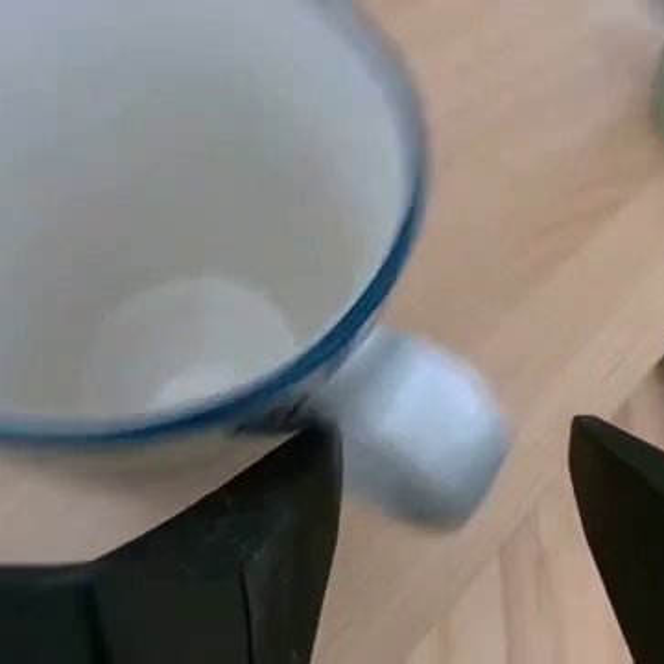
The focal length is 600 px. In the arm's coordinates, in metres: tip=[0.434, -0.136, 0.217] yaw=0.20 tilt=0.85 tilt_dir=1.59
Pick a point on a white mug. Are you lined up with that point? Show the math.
White mug: at (203, 286)
Where the gripper would land if lowered straight down: (391, 514)
Error right in the image ≈ -0.060 m
Error up in the image ≈ 0.059 m
Image right, in the arm's axes = (cos(yaw), sin(yaw)) = (cos(0.20), sin(0.20)) = (0.980, 0.199)
Image up, in the arm's axes = (-sin(yaw), cos(yaw)) = (-0.199, 0.980)
Move = error right · image right + error up · image up = -0.060 · (0.980, 0.199) + 0.059 · (-0.199, 0.980) = (-0.071, 0.046) m
Target = tip + move = (0.434, -0.136) + (-0.071, 0.046) = (0.363, -0.090) m
Distance to move = √((-0.071)² + 0.046²) = 0.085 m
Lined up (within 0.02 m)? 0.085 ≥ 0.02, so no
